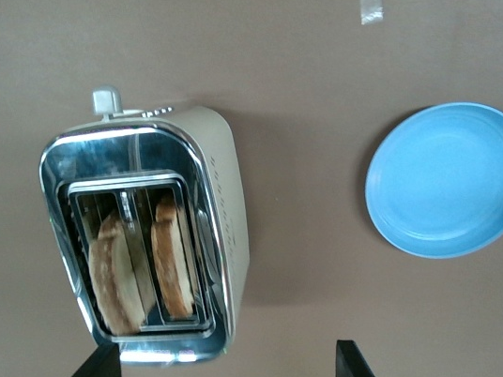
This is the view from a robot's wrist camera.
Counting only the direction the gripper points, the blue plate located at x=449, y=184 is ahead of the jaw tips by 303mm.
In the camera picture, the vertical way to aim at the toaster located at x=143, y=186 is up.
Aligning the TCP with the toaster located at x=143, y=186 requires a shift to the left.
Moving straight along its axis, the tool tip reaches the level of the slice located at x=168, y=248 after 144mm.
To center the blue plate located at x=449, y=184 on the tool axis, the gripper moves 259mm right and 70mm up.
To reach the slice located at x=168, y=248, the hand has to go left.
